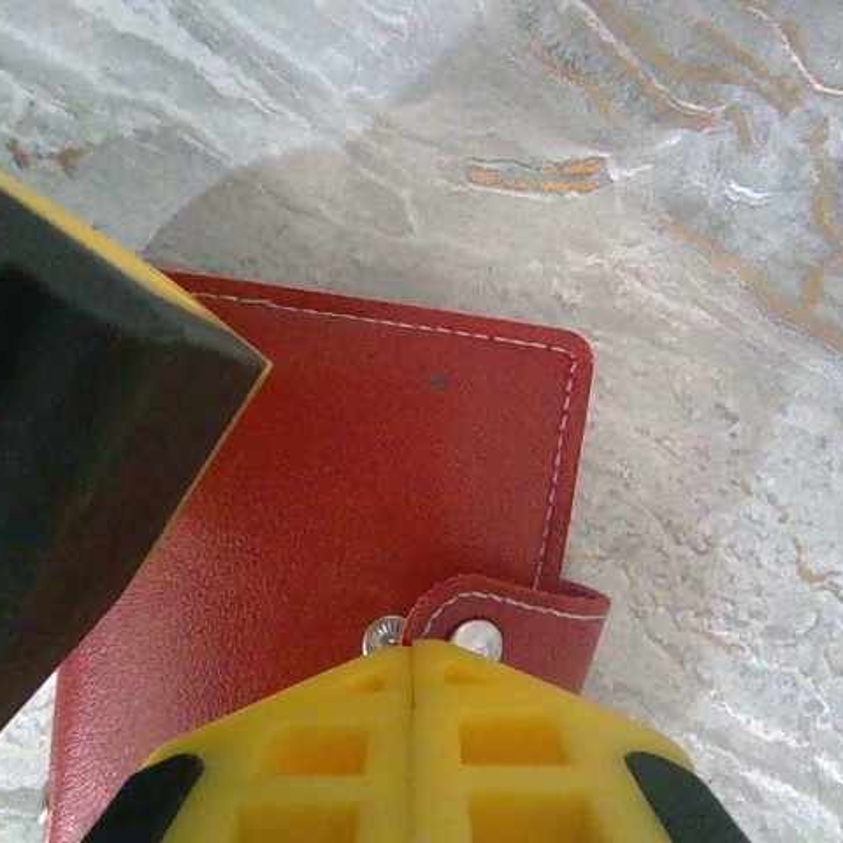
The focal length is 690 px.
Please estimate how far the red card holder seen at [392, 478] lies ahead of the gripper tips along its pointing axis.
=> That'd be 2.4 centimeters.
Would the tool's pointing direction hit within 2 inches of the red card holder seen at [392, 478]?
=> Yes.
